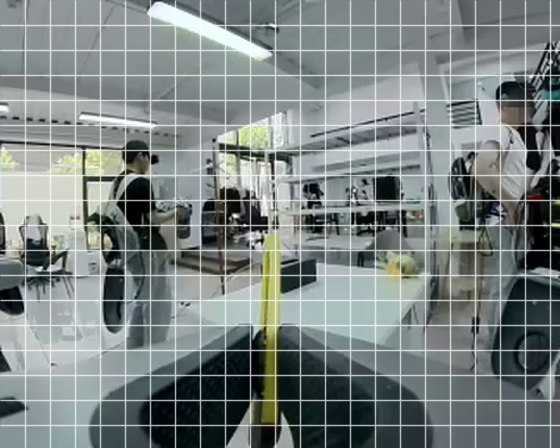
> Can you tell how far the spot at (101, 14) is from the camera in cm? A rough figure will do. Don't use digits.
One hundred sixty centimetres.
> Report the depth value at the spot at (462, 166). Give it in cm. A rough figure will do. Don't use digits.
One hundred thirty-nine centimetres.
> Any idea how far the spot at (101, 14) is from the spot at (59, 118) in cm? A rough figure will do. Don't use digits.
Three hundred thirty centimetres.
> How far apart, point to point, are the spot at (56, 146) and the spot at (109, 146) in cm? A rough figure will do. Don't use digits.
One hundred ten centimetres.
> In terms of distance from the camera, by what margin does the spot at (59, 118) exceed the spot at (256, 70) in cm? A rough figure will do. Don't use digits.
Sixty-six centimetres.
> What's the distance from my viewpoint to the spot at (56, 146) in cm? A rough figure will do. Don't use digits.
Four hundred seven centimetres.
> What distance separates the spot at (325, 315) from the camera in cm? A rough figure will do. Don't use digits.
Seventy-five centimetres.
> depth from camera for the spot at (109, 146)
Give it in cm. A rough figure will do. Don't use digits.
Four hundred seventy-four centimetres.
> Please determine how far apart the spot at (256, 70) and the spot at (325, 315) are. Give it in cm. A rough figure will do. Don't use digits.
Three hundred twenty-seven centimetres.
